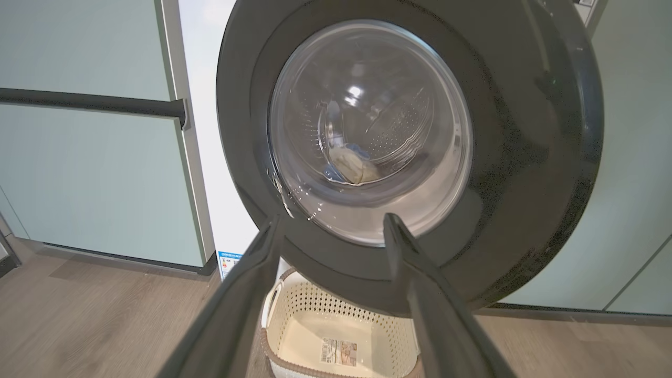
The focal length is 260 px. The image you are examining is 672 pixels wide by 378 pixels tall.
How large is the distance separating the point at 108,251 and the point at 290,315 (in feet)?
1.66

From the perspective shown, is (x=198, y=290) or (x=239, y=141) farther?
(x=198, y=290)

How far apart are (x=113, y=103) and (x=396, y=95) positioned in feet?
1.65

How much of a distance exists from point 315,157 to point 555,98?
36.7 centimetres

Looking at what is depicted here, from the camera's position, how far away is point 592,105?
0.17 m

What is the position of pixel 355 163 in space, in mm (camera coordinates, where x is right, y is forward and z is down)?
(39, 491, -39)

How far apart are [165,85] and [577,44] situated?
52.4cm

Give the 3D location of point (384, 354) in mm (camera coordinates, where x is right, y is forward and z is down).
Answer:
(111, 566, 382)

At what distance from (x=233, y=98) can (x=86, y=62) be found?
0.28 meters

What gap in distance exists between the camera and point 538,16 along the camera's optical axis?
171mm

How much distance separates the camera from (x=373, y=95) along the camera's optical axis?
425mm

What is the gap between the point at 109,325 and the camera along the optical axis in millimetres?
590

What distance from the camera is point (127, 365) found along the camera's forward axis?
521 mm

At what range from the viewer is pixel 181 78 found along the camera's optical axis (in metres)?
0.42

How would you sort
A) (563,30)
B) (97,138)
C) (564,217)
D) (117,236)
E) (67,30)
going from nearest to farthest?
(563,30)
(564,217)
(67,30)
(97,138)
(117,236)

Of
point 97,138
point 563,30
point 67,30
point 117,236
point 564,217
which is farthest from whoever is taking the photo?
point 117,236

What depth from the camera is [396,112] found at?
43.3cm

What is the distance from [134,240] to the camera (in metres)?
0.62

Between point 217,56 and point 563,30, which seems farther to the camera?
point 217,56

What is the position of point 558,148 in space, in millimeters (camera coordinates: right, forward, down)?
(177, 196, -28)

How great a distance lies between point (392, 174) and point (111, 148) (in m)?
0.55

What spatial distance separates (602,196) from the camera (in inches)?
18.44
